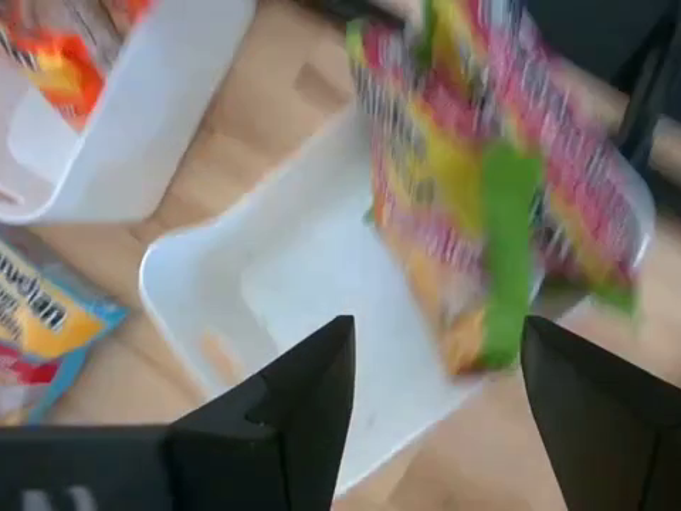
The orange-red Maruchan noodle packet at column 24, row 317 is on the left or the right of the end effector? Left.
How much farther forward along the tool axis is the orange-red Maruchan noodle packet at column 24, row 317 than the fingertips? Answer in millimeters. 140 mm.
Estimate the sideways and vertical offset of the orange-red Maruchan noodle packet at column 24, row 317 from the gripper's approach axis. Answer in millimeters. Left: 228 mm, down: 70 mm.
